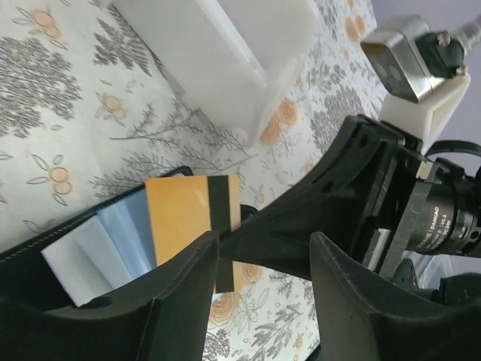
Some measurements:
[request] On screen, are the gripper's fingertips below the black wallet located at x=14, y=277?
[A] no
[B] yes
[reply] A
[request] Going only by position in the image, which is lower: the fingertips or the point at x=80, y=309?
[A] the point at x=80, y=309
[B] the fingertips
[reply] A
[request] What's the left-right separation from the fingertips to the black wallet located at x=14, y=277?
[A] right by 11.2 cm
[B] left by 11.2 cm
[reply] B
